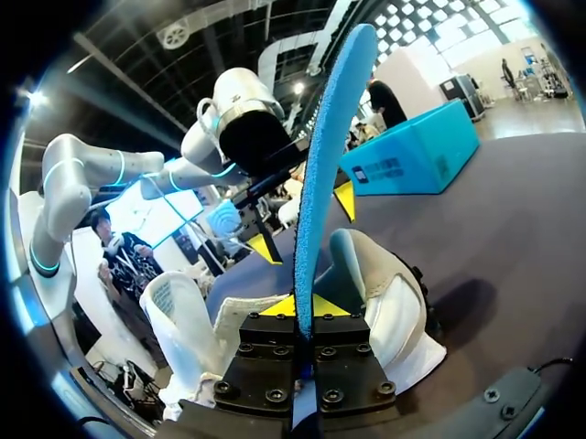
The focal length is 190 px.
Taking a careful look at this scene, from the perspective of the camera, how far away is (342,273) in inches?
4.72

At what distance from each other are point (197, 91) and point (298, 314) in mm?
6230

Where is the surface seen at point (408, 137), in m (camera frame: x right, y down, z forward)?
(0.189, -0.161, 0.293)

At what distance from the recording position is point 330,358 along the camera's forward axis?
2.41 inches

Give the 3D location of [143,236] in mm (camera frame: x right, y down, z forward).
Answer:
(-1505, 107, 1311)

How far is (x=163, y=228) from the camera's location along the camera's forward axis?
1.426m

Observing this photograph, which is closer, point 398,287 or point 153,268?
point 398,287

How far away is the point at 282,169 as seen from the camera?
0.229m

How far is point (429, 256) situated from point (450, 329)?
11.0cm

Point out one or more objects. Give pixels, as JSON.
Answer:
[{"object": "insole", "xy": [326, 155]}]

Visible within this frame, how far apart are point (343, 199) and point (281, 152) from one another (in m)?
0.090

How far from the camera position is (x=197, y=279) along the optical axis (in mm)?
3537

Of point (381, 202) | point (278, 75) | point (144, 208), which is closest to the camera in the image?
point (381, 202)

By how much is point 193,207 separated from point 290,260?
1537 mm

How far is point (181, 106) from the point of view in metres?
3.998

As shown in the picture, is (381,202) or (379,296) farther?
(381,202)

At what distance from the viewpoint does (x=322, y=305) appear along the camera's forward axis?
0.096 meters

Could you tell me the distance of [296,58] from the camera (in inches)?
180.31
